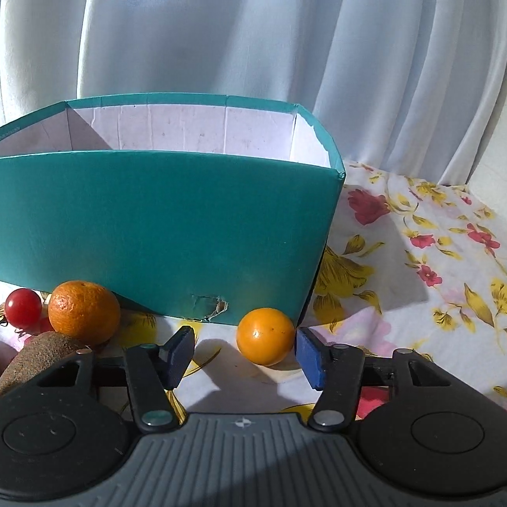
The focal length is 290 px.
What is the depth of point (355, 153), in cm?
44.2
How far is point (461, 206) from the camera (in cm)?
40.3
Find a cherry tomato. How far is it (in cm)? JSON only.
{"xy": [23, 305], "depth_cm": 14.7}
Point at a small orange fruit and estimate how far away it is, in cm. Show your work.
Location: (266, 333)
Opposite edges: (243, 317), (287, 354)
Span in pixels = √((287 - 243)² + (354 - 317)²) = 57 px
Physical span ≈ 3.1 cm
Distance from the camera = focal length × physical span / span in pixels = 290 × 3.1 / 57 = 15.8 cm
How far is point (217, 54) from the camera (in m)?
0.323
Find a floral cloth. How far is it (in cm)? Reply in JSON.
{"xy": [422, 268], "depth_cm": 24.9}
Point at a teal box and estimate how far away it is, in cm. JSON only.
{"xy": [195, 204], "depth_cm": 12.7}
